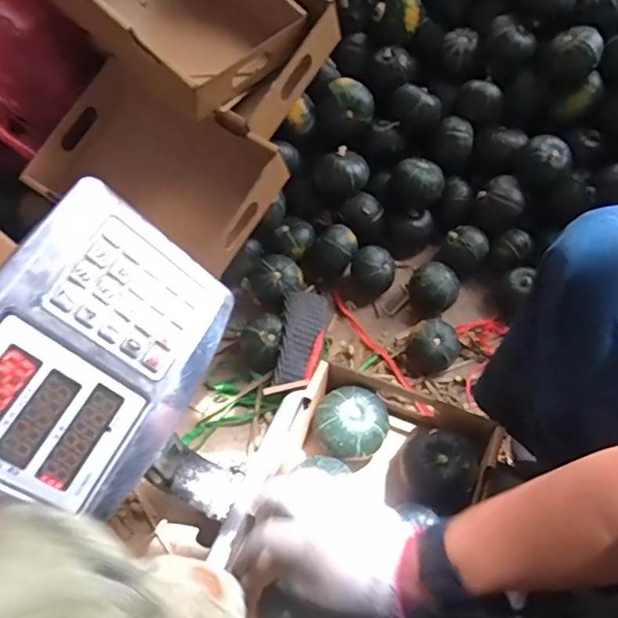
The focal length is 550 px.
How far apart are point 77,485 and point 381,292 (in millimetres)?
544

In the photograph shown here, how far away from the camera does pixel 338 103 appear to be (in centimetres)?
85.4

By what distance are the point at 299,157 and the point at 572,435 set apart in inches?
23.15

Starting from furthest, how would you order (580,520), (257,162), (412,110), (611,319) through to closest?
1. (412,110)
2. (257,162)
3. (611,319)
4. (580,520)

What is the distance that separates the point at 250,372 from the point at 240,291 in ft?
0.450

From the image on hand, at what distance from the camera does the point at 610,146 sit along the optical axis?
2.697 ft

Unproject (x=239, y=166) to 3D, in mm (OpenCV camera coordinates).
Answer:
(-91, -191, 780)

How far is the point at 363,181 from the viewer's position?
2.760 ft

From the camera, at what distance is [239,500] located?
64.8 cm

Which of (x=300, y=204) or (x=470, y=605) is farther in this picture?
(x=300, y=204)

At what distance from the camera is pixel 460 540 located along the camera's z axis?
38.7 cm

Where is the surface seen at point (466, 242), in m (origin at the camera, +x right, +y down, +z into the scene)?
(0.245, -0.101, 0.843)

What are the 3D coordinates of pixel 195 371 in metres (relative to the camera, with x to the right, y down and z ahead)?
(-0.095, 0.055, 0.476)

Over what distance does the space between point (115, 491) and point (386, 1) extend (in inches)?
31.49

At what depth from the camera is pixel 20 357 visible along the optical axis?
1.318 feet

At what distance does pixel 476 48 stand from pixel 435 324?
44.2cm

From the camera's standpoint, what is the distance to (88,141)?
2.808ft

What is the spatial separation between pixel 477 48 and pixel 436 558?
2.512ft

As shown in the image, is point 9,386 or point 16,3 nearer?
point 9,386

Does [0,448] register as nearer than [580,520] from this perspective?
No

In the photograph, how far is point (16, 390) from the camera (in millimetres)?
397

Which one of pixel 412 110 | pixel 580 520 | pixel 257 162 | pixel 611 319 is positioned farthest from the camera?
pixel 412 110

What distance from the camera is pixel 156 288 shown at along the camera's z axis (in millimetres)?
469
